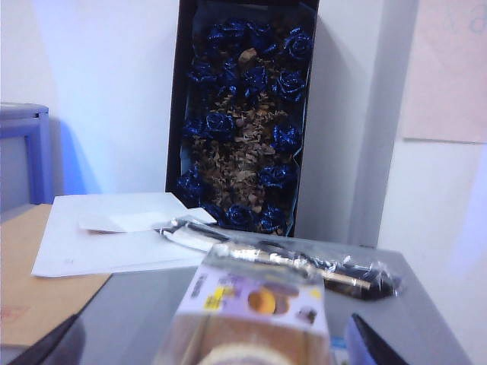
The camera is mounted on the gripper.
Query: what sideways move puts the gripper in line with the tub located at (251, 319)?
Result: right 1.0 cm
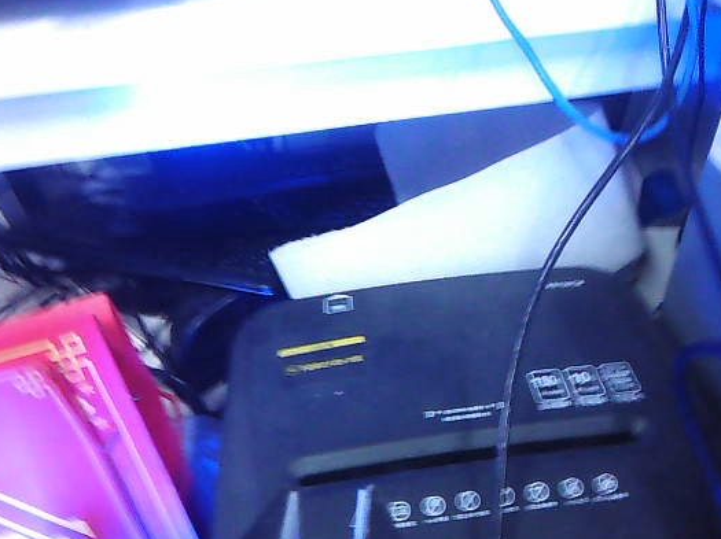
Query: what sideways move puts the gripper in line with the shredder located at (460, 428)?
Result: right 5.4 cm
